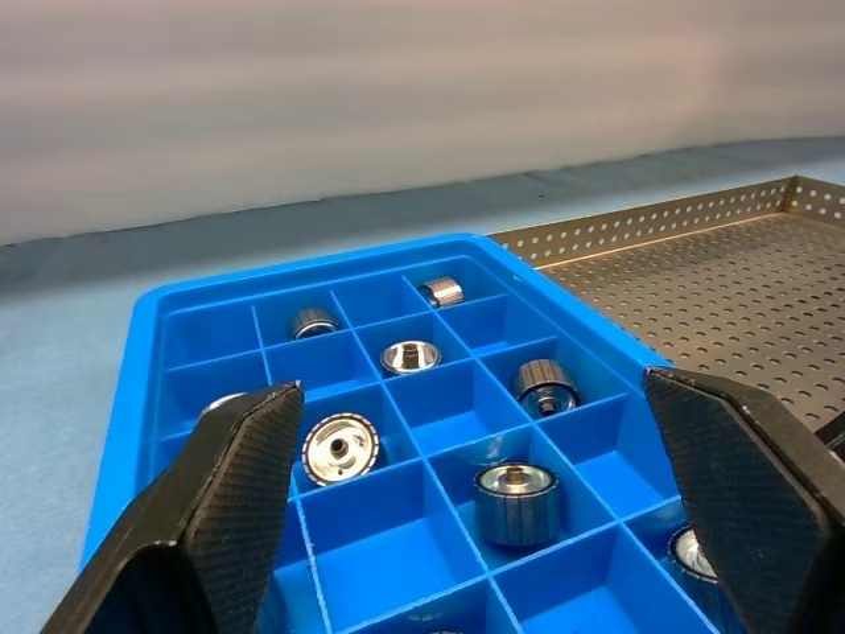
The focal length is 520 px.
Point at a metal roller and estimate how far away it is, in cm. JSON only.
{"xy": [518, 494], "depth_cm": 19.7}
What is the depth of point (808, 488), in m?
0.062
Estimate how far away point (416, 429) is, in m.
0.271
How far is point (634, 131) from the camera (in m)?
0.736
